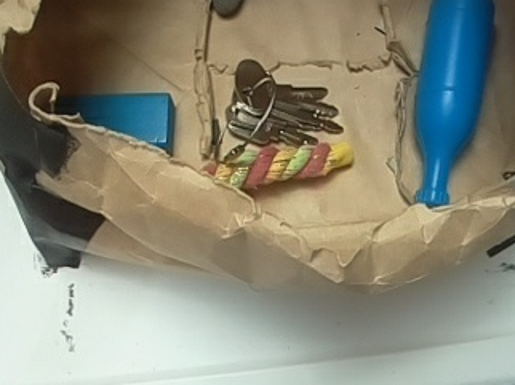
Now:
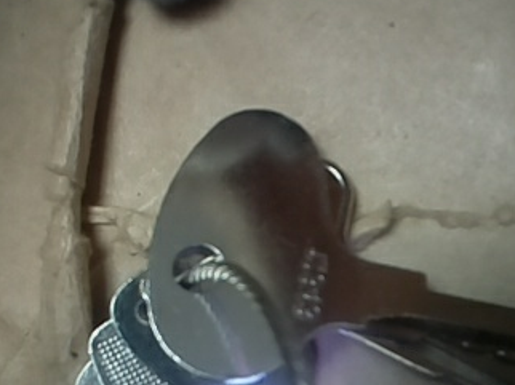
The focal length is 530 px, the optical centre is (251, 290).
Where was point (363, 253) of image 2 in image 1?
[273, 72]
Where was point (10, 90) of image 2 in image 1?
[179, 31]
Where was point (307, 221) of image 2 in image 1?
[260, 65]
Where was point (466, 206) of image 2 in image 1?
[294, 61]
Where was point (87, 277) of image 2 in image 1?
[205, 77]
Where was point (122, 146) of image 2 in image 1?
[212, 47]
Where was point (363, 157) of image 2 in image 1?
[272, 51]
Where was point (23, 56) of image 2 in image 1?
[183, 23]
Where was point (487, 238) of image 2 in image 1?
[299, 67]
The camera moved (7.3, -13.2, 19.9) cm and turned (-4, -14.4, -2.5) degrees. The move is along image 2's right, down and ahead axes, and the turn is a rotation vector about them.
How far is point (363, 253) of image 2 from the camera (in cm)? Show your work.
Same point in image 1: (273, 72)
Lens distortion: small
Without the rotation = (273, 72) rotated by (4, 14.4, 2.5) degrees = (425, 20)
Parallax in y = 20 - 253 = -233 px
Pixels from centre = 20 - 290 = -270 px
Depth = (focal length · move down - pixels from centre · move ahead) / parallax = (530 · (-13.2) - (-270) · 19.9) / (-233) = (-6996 - (-5373)) / (-233) = -1623 / (-233) = 7.0 cm
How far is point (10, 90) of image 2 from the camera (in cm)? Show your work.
Same point in image 1: (179, 31)
Lens distortion: too large to triangulate
Depth ≈ 7.6 cm
